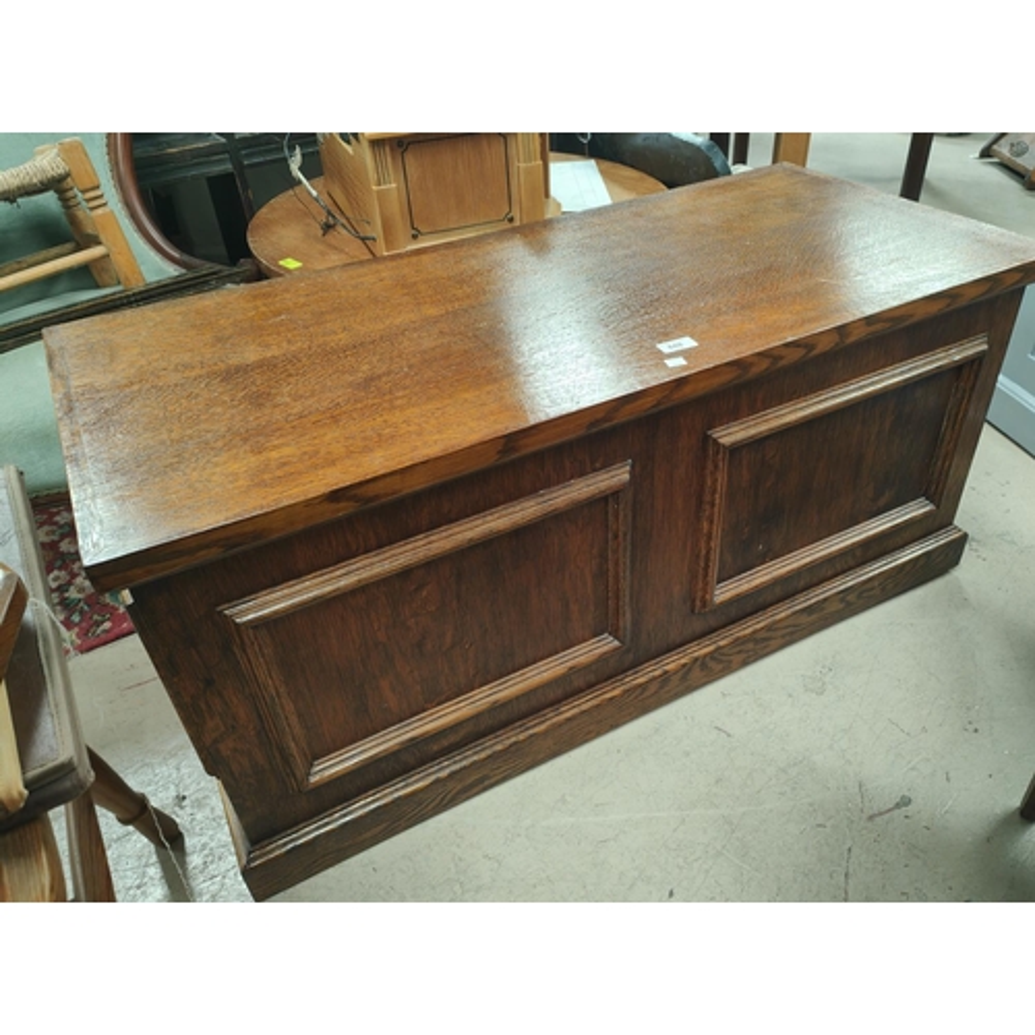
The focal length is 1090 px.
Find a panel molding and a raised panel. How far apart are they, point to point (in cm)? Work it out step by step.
Panel molding: at (400, 564), depth: about 105.2 cm
Raised panel: at (439, 624), depth: about 113.0 cm
Gap in the image plane: about 7.3 cm
Depth gap = 113.0 - 105.2 = 7.8 cm
Distance = sqrt(gap in the image plane^2 + depth gap^2) = sqrt(7.3^2 + 7.8^2) = 10.7 cm
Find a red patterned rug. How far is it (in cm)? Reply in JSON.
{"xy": [73, 582], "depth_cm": 158.8}
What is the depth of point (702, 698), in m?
1.379
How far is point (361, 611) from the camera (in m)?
1.077
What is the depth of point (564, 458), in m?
1.086
